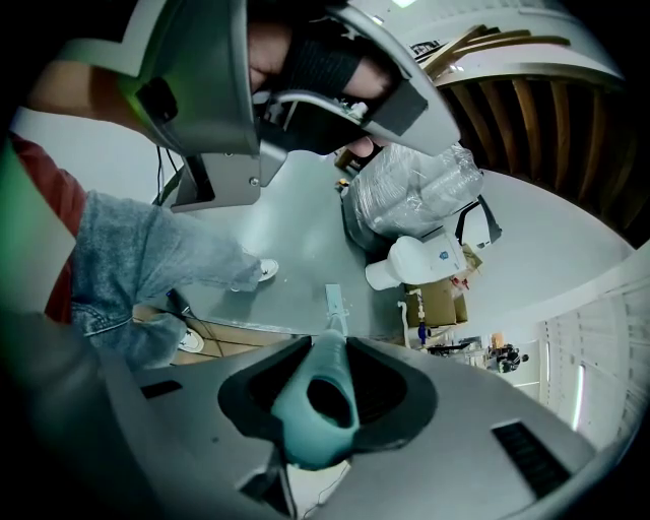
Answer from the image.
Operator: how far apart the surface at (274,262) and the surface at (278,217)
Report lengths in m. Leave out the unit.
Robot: 0.439
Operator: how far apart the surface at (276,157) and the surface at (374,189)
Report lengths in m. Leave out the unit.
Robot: 1.446
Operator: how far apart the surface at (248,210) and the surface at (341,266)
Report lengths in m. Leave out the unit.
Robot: 0.932
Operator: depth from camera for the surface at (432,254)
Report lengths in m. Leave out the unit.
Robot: 1.381
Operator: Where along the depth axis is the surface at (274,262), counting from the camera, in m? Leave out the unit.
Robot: 1.009
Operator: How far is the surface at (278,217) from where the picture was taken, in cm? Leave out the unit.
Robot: 123.6
